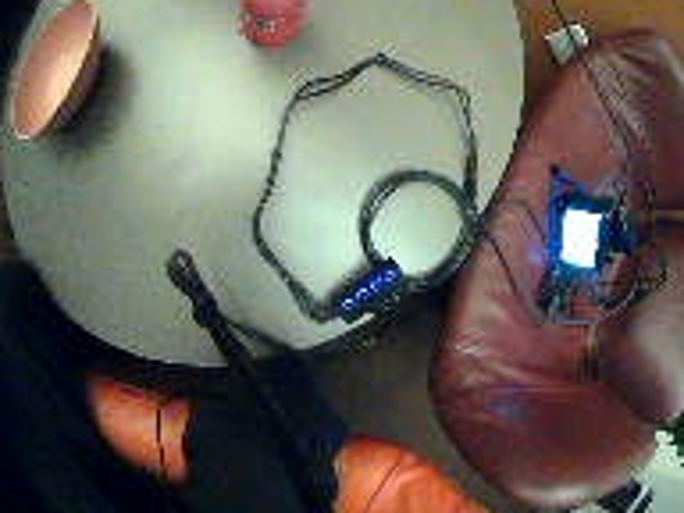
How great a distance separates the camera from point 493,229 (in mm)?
352

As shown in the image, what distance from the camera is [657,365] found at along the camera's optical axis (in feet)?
1.104

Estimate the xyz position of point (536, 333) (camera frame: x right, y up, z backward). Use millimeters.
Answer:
(323, -147, -379)

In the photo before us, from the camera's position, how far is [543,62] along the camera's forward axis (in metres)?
0.503

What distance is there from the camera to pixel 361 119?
0.294 m

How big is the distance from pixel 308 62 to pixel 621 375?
37.80 inches

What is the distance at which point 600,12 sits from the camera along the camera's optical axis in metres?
0.249

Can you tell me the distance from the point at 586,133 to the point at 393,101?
41.9 cm

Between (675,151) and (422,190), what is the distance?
663 mm

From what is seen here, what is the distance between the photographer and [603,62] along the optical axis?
28.0 centimetres

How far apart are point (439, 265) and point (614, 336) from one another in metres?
0.623

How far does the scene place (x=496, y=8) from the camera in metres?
0.285

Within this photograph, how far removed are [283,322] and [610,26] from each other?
2.880ft

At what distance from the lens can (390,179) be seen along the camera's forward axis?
310mm

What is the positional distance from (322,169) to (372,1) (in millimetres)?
234

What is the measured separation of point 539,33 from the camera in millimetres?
443

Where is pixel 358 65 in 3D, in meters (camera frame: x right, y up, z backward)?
(0.004, 0.220, -0.272)

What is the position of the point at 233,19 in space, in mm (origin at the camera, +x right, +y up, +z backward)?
(-147, 251, -233)

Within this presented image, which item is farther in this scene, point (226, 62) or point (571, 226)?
point (571, 226)
